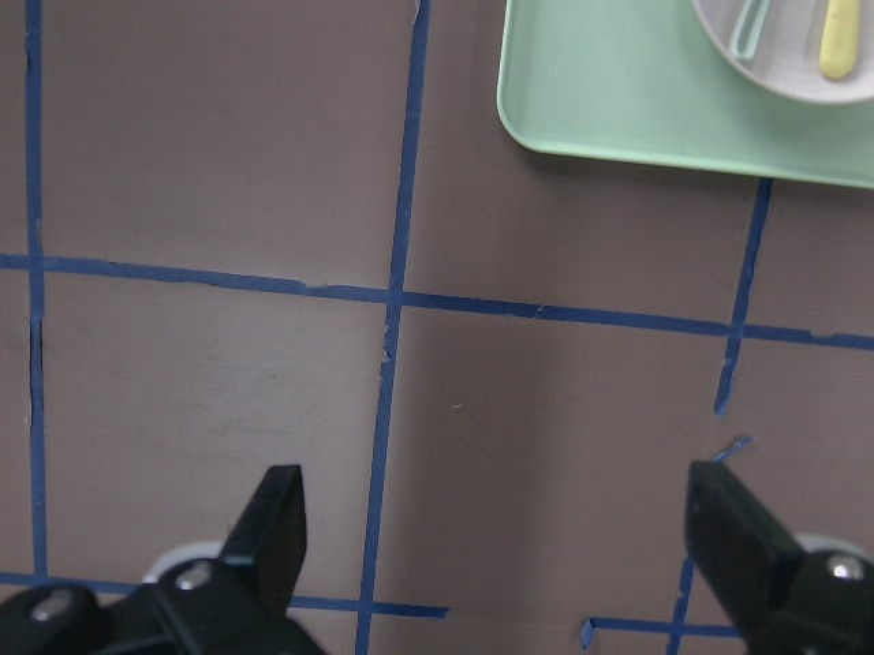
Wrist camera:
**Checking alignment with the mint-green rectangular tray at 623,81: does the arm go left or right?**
right

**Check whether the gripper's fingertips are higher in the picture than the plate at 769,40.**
no

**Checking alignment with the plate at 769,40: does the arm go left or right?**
right

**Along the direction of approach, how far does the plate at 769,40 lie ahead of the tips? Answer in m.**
0.294 m

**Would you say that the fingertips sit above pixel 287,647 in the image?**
yes

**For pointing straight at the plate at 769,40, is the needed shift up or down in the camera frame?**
up

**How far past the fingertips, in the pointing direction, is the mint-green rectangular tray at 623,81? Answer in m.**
0.292 m

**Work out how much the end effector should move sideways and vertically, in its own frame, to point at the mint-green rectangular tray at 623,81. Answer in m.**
right: 0.095 m, up: 0.141 m

